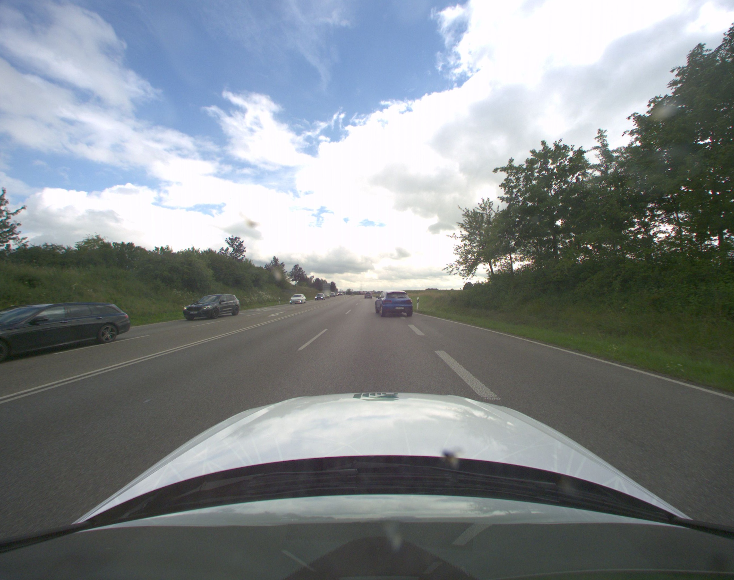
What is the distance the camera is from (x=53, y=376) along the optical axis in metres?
5.58

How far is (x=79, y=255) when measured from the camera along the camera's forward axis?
24610 millimetres

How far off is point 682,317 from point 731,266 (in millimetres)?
3009

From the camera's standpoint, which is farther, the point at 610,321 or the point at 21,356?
the point at 610,321

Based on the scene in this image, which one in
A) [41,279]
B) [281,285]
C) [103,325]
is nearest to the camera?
[103,325]

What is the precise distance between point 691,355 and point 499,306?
1006cm

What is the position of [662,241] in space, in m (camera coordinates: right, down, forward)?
(10.33, -1.63, 9.77)

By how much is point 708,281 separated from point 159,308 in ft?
100

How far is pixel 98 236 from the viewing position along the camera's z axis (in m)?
28.0

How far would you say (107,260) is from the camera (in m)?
27.1

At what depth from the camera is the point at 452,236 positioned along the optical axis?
2265 centimetres

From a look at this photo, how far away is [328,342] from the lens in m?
8.23

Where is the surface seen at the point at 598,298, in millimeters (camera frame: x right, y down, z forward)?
(9623, 447, 11692)

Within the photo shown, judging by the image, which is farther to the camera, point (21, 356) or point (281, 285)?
point (281, 285)

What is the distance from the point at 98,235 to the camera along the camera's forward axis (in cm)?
2853

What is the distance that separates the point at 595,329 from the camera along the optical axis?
10.2m

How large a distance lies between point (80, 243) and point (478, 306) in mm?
36418

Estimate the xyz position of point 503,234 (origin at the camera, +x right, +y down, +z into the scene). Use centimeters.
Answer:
(894, -363, 1873)

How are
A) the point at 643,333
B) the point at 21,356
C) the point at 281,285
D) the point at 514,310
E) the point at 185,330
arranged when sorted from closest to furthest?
the point at 21,356 → the point at 643,333 → the point at 185,330 → the point at 514,310 → the point at 281,285

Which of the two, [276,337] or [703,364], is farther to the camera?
[276,337]

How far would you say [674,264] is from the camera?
34.0 feet

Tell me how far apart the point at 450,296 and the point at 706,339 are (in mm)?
16373

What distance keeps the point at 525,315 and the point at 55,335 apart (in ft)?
60.2
